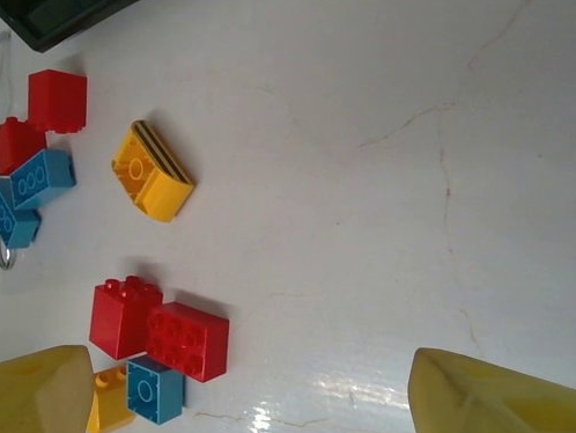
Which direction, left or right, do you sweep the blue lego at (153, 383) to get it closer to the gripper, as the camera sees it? Right.
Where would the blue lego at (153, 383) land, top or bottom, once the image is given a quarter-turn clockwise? Top.
